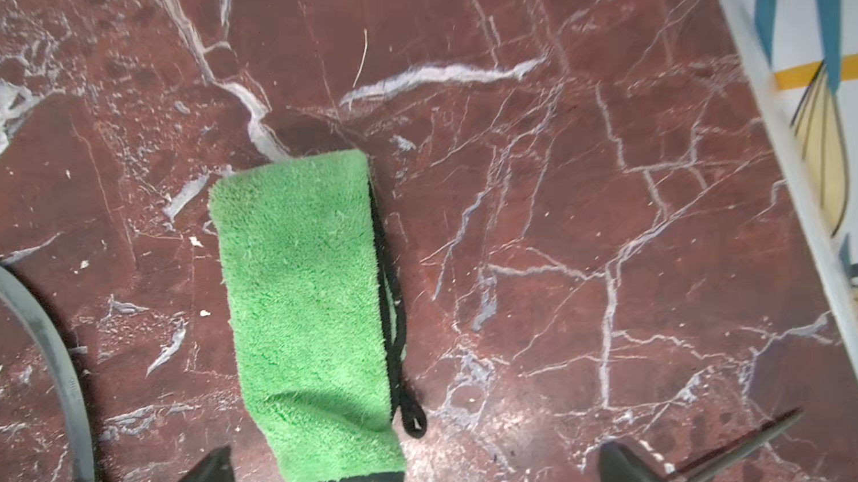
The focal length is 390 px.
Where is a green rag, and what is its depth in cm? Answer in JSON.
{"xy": [308, 273], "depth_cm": 19.1}
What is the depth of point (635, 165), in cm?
24.8
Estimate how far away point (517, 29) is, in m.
0.246
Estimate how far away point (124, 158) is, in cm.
23.3
